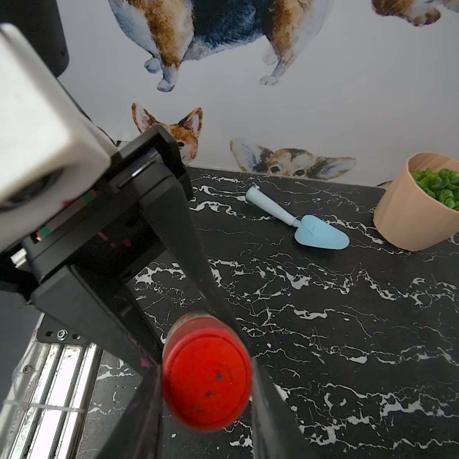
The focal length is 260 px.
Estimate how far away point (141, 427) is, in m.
0.07
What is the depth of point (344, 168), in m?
0.60
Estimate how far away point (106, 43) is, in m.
0.43
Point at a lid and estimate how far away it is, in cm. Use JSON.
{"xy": [205, 381], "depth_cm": 8.6}
